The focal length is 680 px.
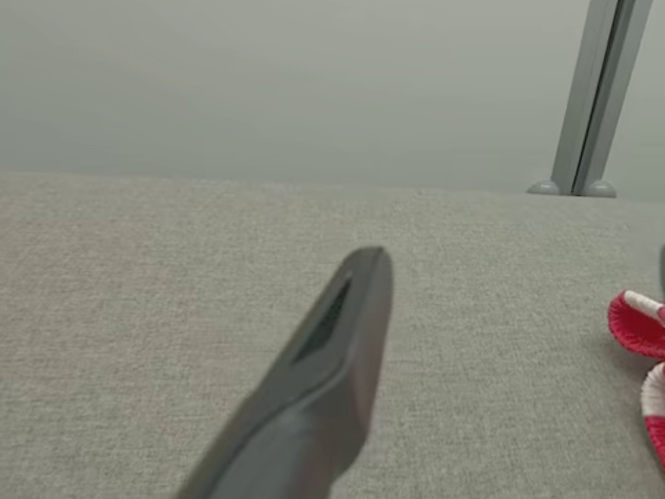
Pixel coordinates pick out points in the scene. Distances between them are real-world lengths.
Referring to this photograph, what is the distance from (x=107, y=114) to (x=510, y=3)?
0.390 metres

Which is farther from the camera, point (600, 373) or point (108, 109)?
point (108, 109)

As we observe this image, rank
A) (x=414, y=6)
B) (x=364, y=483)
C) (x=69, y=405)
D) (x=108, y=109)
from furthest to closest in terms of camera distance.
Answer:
(x=108, y=109) → (x=414, y=6) → (x=69, y=405) → (x=364, y=483)

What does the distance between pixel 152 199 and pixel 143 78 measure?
321 mm

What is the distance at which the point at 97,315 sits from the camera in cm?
31.1

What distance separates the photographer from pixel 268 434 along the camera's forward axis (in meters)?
0.078

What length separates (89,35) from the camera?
2.190ft

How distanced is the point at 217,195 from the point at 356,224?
8.0 centimetres

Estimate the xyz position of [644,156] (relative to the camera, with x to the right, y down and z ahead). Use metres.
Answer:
(0.350, -0.101, 0.729)

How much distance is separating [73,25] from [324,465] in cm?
65.8

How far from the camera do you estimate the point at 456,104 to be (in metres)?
0.690

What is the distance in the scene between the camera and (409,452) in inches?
9.64

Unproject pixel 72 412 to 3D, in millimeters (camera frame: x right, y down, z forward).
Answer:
(-82, 53, 265)

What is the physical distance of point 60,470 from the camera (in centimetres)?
24.6

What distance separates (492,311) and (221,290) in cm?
11.8

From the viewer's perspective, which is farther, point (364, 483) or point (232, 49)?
point (232, 49)

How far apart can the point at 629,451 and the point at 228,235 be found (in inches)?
8.57

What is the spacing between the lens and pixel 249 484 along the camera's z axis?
0.073 m

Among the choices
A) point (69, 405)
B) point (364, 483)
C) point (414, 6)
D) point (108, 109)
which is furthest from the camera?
point (108, 109)

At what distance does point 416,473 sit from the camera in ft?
0.780

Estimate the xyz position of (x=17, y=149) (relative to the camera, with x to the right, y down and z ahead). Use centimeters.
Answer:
(-28.1, -9.4, 72.9)

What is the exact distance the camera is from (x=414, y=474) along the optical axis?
0.777 feet

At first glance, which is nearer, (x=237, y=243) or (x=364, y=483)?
(x=364, y=483)
